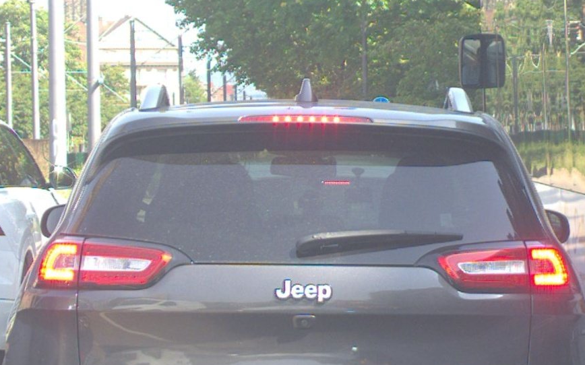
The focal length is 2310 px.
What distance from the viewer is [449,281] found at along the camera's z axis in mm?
6205

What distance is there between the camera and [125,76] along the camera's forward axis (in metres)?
55.2

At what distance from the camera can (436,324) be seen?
20.7ft

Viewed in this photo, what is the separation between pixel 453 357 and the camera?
633 cm

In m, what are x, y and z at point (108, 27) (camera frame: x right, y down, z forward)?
(-4.38, -3.64, 54.92)

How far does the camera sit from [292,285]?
250 inches

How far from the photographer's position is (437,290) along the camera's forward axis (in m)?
6.34

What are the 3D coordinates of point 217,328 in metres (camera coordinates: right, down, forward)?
(-0.21, 0.40, 6.36)

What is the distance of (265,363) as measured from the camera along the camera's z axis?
6341 millimetres

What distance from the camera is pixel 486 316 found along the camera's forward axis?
20.8 ft

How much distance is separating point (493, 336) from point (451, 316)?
0.47 ft

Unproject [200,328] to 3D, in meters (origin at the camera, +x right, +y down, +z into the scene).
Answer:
(-0.25, 0.40, 6.35)

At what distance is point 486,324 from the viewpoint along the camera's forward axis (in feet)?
20.8
